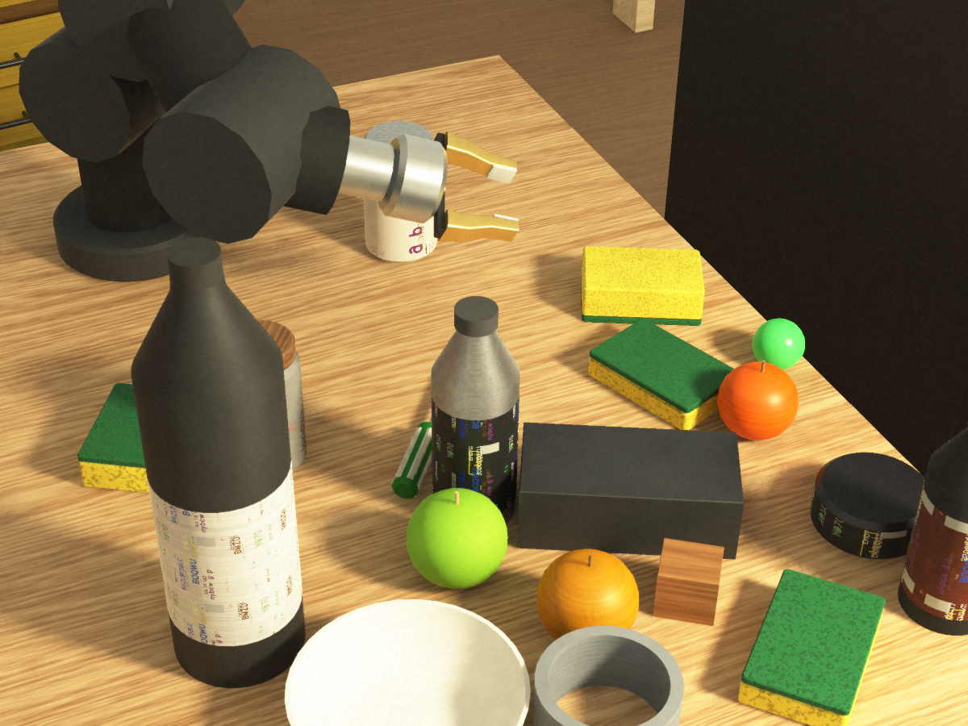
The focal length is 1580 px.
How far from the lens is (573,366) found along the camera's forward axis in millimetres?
1307

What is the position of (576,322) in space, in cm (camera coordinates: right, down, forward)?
(8.0, -3.5, 135.7)

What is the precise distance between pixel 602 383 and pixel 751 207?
60.1 cm

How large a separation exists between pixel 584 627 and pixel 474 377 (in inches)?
7.18

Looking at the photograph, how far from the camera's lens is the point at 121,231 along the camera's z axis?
1397 millimetres

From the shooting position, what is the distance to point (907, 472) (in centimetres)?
115.3

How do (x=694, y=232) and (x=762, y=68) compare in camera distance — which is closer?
(x=762, y=68)

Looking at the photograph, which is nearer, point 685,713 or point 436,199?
point 685,713

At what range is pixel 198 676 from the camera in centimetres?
103.0

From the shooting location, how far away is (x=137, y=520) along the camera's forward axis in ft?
3.786

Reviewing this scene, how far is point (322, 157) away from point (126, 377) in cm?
26.6

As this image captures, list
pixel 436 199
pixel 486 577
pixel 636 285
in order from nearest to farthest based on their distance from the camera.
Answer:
pixel 486 577, pixel 436 199, pixel 636 285

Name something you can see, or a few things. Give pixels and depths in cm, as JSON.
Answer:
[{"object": "bottle", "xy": [219, 477], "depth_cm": 91.9}, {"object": "ball", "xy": [778, 343], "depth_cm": 127.8}]

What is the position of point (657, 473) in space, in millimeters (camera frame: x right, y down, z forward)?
(123, 79, 1118)

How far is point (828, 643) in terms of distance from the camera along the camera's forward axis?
103.2cm

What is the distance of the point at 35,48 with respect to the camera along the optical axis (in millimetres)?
1287

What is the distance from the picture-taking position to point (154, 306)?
136.8 cm

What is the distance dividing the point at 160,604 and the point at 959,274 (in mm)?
827
